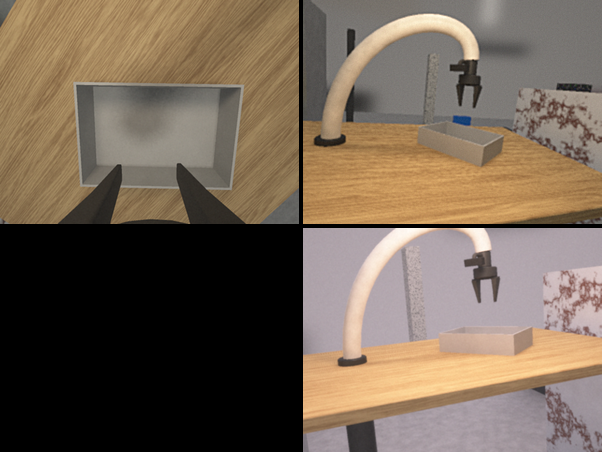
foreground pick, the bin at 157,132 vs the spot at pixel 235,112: The spot at pixel 235,112
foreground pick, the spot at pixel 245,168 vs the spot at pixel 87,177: The spot at pixel 87,177
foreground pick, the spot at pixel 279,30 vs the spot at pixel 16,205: The spot at pixel 279,30
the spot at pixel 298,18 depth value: 25.1 cm
